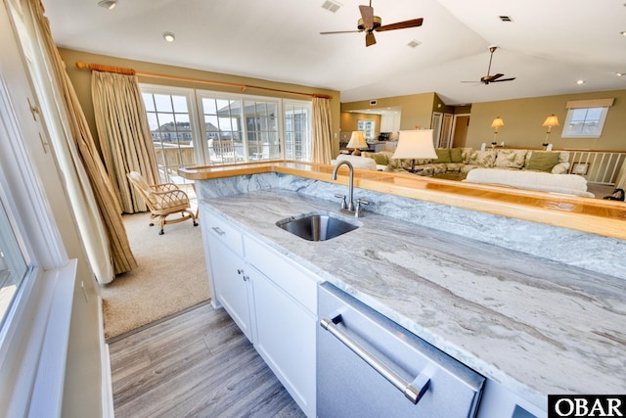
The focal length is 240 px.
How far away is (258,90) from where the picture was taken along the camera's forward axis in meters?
5.06

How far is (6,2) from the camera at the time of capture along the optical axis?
117cm

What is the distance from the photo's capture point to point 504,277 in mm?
732

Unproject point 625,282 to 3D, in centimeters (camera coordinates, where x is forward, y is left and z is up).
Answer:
(71, -91, -21)

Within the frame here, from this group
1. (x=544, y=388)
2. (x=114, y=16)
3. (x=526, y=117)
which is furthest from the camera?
(x=526, y=117)

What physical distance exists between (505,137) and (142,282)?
31.2 feet

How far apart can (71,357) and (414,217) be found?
1430 mm

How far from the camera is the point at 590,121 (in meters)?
6.20

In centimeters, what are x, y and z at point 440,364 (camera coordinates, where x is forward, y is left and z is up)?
(51, -27, -33)

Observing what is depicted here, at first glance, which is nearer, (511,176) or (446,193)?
(446,193)

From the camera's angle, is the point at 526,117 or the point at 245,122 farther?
the point at 526,117

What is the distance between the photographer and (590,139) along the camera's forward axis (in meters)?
6.21

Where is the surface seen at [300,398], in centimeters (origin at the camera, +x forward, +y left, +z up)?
(109, 5, -85)

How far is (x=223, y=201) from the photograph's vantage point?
1595 mm

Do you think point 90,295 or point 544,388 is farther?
point 90,295

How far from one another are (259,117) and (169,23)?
238 centimetres

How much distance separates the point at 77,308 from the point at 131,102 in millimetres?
3779

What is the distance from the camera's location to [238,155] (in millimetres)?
5164

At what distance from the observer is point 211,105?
15.1 ft

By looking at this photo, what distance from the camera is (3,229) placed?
852 mm

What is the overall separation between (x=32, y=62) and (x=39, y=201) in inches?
50.4

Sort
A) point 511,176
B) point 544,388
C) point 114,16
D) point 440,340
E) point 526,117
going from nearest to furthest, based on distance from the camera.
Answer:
point 544,388
point 440,340
point 511,176
point 114,16
point 526,117

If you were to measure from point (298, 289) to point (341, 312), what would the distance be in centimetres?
25
